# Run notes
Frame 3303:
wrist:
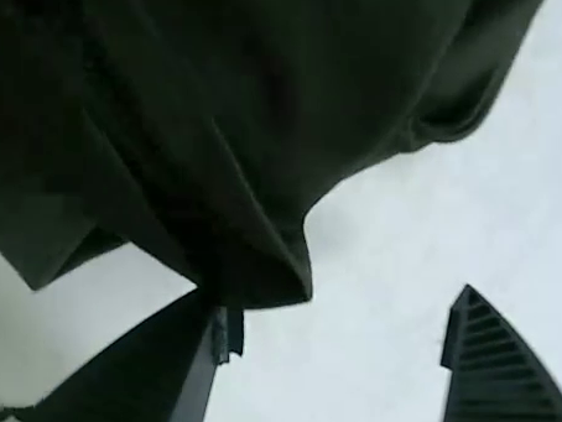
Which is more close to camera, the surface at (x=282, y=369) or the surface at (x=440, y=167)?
The surface at (x=440, y=167).
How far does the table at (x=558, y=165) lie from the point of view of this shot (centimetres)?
13.5 cm.
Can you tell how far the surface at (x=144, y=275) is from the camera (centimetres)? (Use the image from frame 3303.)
16.7 cm.
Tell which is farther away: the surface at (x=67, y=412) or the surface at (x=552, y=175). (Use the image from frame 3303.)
The surface at (x=552, y=175).
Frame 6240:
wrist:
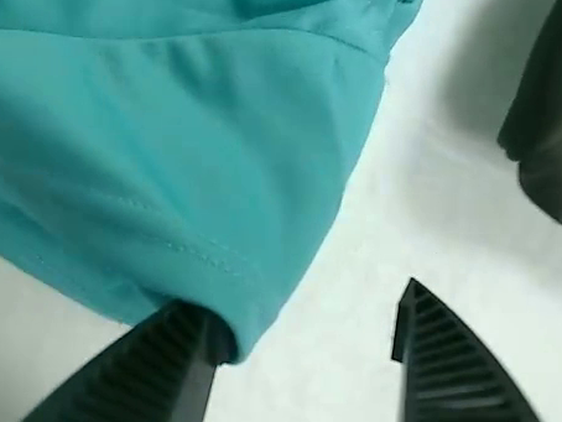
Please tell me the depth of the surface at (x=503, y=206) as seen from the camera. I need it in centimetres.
21.7 cm.
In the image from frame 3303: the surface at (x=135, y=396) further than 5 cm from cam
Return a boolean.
True
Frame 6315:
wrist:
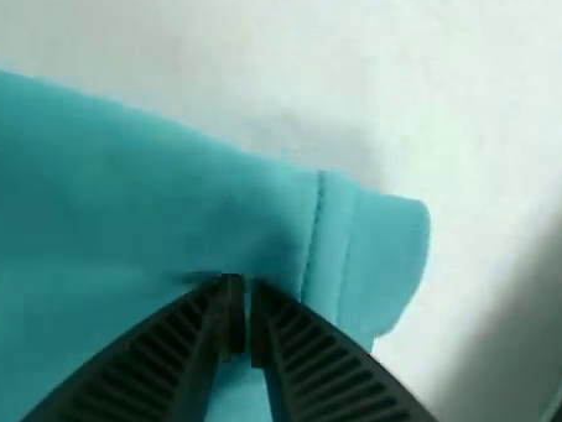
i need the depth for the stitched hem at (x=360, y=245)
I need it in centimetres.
13.6 cm.
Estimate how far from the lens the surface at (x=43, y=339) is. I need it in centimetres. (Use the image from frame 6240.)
21.0 cm.
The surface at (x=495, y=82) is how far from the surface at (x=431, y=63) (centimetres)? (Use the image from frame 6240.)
2.6 cm.
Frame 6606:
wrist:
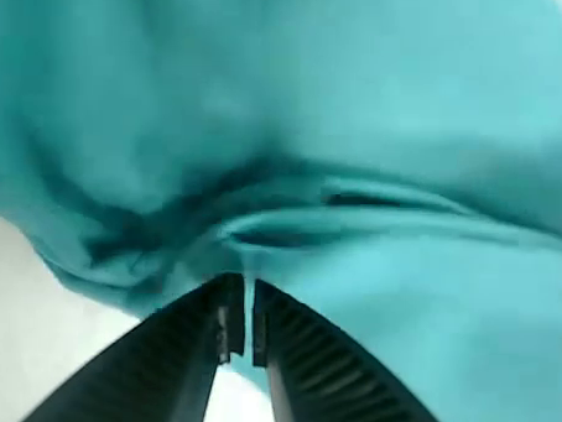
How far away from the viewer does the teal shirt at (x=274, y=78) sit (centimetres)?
14.5 cm.
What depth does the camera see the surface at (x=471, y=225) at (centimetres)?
16.8 cm.
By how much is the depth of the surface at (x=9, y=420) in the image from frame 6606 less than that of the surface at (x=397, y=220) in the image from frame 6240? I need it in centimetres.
2.9 cm.
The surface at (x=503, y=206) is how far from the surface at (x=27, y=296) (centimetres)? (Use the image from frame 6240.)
18.3 cm.
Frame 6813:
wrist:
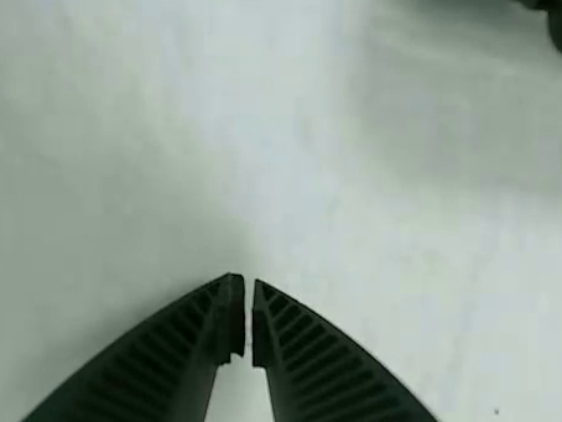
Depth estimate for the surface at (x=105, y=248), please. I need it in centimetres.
12.2 cm.
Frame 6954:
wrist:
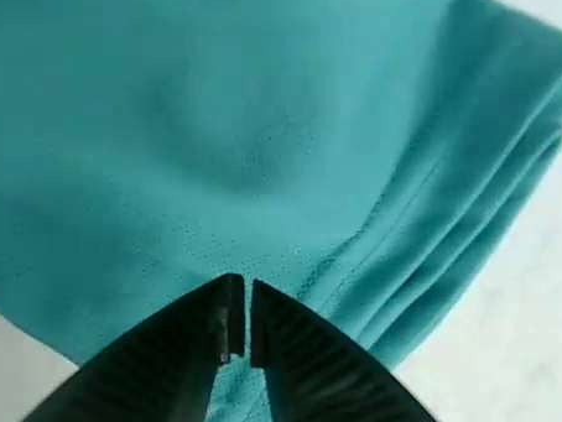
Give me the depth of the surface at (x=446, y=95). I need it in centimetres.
16.2 cm.
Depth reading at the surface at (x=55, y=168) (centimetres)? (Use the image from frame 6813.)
12.0 cm.
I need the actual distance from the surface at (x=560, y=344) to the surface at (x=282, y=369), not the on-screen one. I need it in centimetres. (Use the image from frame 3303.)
8.3 cm.
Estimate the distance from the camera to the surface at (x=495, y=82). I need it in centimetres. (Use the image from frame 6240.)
21.1 cm.
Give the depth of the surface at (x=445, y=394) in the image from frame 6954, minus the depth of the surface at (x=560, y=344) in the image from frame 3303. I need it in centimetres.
3.4 cm.
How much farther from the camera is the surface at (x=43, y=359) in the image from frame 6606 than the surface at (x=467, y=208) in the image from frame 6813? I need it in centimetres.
4.4 cm.
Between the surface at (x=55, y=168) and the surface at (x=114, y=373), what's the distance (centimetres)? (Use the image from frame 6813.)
4.9 cm.
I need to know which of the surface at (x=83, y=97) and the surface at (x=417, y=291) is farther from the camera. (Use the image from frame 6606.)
The surface at (x=417, y=291).
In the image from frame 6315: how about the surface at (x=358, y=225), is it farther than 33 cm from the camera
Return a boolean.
False
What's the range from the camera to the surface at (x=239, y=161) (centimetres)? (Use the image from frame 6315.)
13.3 cm.
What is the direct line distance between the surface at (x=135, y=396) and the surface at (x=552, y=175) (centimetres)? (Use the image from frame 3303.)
10.7 cm.
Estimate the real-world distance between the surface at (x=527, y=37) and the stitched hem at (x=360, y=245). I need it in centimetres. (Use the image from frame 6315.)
6.4 cm.
